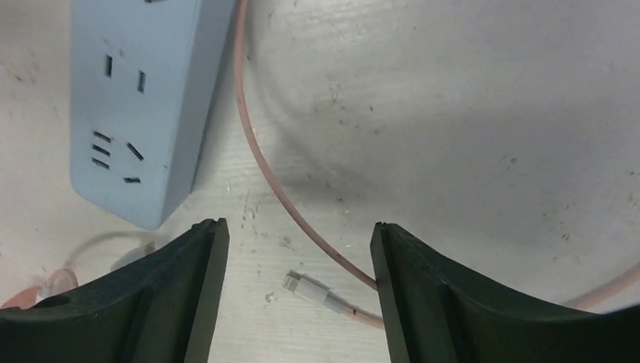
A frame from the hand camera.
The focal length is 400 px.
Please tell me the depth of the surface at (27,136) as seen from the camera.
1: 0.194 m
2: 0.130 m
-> 1
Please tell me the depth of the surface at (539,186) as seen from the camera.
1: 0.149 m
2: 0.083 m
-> 1
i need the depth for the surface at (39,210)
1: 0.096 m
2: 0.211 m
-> 2
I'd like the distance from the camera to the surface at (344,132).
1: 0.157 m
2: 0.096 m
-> 1
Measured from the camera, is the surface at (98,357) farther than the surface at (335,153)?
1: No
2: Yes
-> 1
